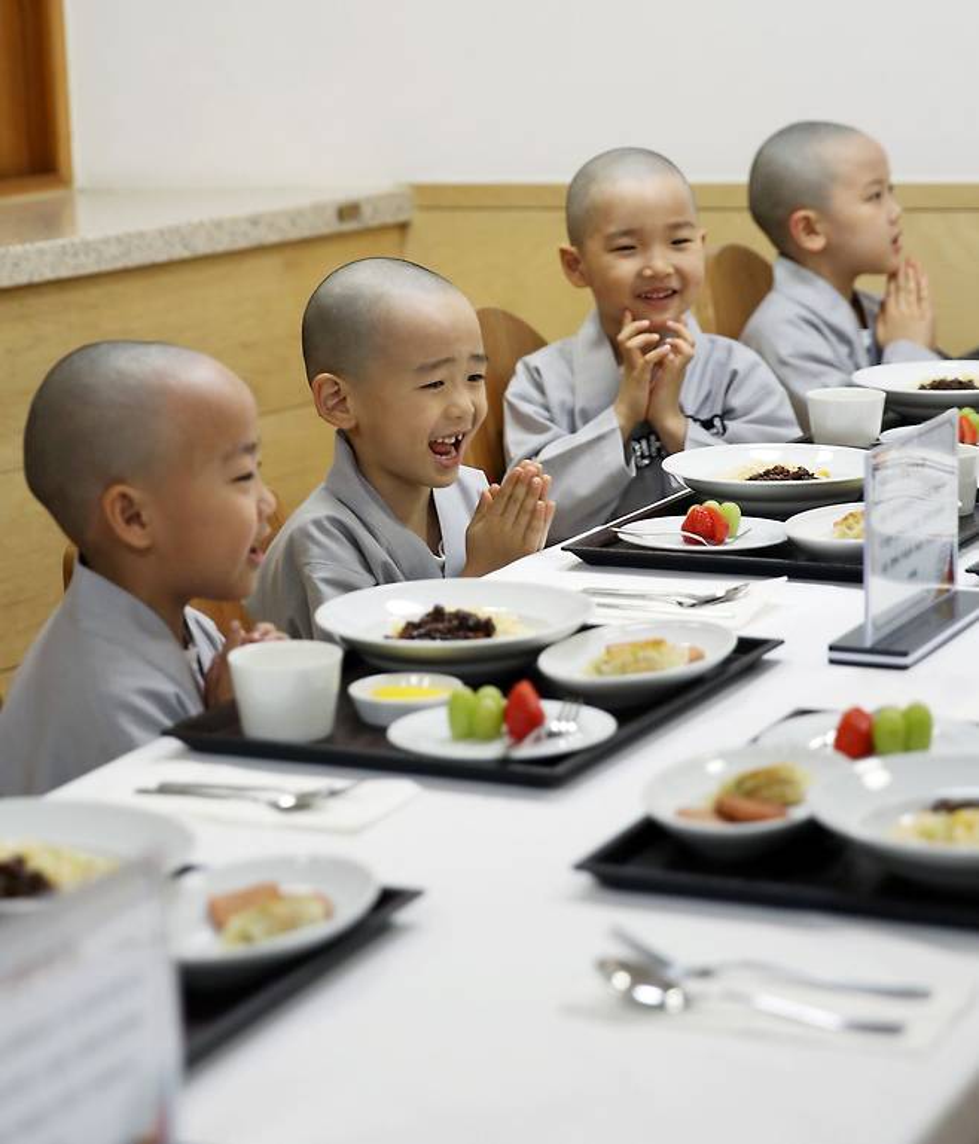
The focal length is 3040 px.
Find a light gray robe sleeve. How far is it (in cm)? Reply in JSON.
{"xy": [566, 448], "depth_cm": 367.5}
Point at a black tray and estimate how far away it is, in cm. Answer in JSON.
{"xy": [493, 769], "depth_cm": 214.6}
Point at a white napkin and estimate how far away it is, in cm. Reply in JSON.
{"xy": [777, 1028], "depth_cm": 176.6}
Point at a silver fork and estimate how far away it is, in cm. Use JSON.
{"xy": [764, 967], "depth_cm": 181.7}
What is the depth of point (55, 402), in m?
2.59
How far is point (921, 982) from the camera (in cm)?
181.9
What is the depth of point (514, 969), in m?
1.85
